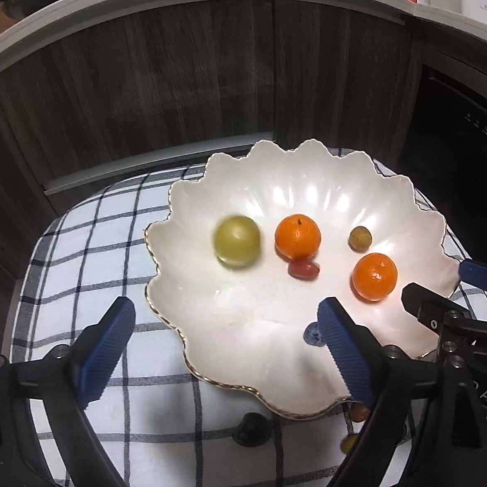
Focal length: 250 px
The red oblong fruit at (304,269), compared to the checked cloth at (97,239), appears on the right side in the image.
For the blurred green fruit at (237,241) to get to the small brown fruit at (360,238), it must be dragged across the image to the right.
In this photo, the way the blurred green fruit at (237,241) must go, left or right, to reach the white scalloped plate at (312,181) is right.
